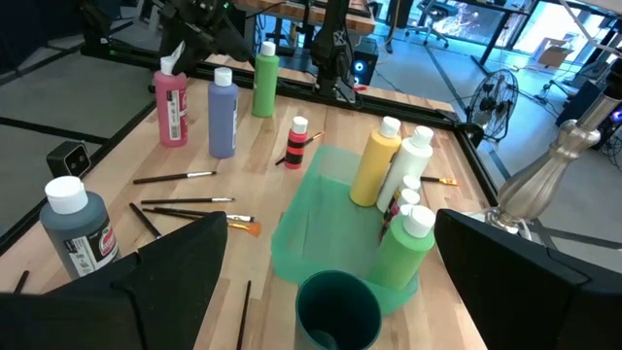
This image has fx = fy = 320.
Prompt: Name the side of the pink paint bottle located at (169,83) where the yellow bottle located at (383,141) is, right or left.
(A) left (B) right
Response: B

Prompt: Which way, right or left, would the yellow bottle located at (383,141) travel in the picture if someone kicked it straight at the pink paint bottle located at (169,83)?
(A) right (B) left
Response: B

